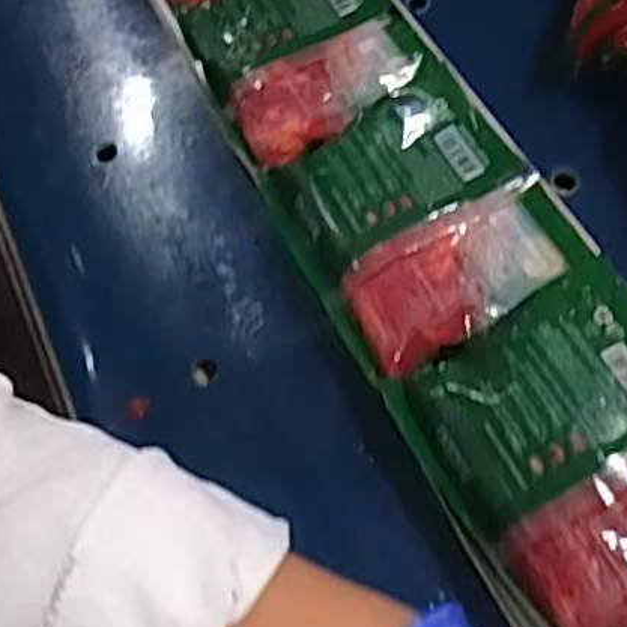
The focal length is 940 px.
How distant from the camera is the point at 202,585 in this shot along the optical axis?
11.11 inches

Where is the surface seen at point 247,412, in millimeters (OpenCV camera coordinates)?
(-34, 49, 492)

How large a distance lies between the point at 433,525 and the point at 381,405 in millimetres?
59

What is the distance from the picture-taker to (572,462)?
41.5 centimetres

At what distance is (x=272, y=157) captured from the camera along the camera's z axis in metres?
0.528

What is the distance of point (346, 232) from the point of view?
484 millimetres

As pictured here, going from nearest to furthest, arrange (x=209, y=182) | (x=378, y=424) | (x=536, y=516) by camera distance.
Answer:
(x=536, y=516)
(x=378, y=424)
(x=209, y=182)

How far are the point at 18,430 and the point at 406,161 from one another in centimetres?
26.9

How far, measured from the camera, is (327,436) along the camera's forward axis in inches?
18.76

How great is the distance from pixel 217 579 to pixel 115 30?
0.427 m

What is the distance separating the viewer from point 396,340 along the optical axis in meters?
0.457

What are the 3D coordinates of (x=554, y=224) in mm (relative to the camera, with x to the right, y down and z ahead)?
(122, -46, 473)

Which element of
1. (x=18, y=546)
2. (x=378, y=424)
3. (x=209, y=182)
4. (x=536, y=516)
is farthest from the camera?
(x=209, y=182)

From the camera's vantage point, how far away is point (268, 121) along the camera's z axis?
528mm

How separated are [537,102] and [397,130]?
0.305 feet

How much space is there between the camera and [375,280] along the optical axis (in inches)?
18.41

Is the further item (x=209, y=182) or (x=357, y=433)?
(x=209, y=182)

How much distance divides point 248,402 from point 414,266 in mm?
110

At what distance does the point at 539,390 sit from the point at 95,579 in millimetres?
223

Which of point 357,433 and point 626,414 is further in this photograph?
point 357,433

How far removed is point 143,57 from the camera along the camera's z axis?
0.592 meters

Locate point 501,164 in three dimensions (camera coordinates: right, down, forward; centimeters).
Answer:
(10.0, -8.0, 49.3)

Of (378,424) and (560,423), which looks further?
(378,424)
